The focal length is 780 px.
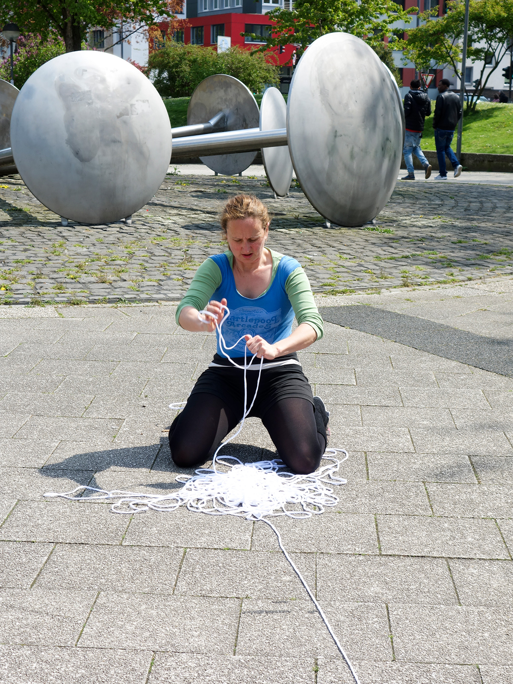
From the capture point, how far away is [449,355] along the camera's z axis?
5.96 m

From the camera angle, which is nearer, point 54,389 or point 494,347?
point 54,389

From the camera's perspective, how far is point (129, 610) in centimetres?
276

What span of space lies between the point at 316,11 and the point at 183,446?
1030 inches

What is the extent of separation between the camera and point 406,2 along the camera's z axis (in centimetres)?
6003

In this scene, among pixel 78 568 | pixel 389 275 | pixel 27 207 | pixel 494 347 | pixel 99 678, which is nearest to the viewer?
pixel 99 678

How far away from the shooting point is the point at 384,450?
422 centimetres

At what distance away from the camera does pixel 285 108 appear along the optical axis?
13570 mm

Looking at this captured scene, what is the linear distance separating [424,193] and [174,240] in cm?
719

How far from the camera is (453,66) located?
111ft

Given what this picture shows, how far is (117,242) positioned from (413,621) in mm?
8167

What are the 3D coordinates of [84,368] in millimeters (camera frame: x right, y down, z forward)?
(-1219, 189, 5488)

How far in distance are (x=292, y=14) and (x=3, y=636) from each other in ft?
92.7

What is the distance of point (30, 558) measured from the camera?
310 centimetres

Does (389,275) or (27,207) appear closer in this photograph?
(389,275)

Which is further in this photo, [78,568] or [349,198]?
[349,198]

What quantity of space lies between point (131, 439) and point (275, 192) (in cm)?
1042

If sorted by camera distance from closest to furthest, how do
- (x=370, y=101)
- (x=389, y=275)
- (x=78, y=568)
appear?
(x=78, y=568), (x=389, y=275), (x=370, y=101)

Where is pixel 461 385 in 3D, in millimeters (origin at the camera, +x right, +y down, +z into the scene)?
(1398, 297, 5309)

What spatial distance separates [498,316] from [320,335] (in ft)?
11.9

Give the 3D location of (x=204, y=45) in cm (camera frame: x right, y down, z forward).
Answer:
(-423, -2430, 6375)

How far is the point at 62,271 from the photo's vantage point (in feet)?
28.0

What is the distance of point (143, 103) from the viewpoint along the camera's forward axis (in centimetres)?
1045
